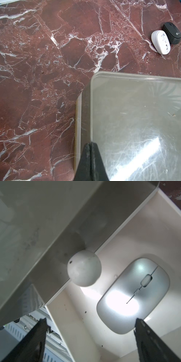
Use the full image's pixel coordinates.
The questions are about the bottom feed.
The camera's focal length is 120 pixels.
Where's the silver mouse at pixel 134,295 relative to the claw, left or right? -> Right
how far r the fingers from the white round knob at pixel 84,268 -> 1.7 inches
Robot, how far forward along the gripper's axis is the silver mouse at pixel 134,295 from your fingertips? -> 2.8 inches
